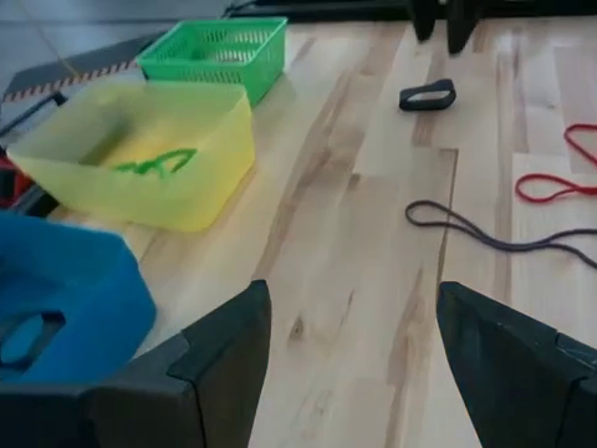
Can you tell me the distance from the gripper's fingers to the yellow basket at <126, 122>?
40.9 cm.
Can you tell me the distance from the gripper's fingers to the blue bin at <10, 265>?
34.3 cm.
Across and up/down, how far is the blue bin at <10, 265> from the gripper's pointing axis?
Left 26.5 cm / down 8.6 cm.
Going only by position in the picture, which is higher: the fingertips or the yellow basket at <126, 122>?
The yellow basket at <126, 122>.
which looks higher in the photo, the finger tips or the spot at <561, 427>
The finger tips.
